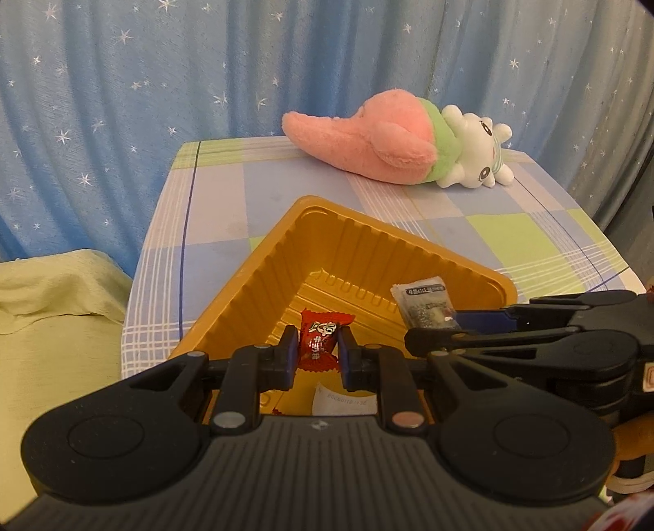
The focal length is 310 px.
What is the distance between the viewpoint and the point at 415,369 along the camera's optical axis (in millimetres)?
93

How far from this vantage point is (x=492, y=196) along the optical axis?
0.44m

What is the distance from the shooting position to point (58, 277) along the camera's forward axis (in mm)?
480

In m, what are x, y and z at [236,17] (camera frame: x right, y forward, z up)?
(-0.137, 0.376, 0.402)

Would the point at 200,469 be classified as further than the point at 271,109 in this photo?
No

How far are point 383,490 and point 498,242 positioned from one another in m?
0.41

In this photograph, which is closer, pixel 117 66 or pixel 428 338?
pixel 428 338

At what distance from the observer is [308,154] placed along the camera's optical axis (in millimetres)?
466

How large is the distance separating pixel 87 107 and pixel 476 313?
26.53 inches

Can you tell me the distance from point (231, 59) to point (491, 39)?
55.7 centimetres

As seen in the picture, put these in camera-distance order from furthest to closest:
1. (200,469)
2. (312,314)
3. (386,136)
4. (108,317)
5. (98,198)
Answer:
1. (108,317)
2. (98,198)
3. (386,136)
4. (312,314)
5. (200,469)

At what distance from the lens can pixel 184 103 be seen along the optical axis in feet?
1.53

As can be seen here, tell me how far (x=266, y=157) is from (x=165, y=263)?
24.4 cm

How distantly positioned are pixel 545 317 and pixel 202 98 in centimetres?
57.2

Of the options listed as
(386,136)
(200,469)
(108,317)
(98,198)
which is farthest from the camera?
(108,317)

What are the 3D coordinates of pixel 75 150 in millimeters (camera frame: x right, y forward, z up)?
(-490, 436, 219)

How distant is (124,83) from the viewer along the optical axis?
0.40 metres

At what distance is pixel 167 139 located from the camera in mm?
514

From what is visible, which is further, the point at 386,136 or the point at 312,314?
the point at 386,136

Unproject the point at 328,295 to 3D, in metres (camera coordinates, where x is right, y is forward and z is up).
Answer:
(0.008, 0.283, -0.034)

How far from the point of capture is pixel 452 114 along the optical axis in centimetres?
37.3

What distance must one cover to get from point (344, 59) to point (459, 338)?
1.979ft

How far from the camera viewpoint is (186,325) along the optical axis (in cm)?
25.0
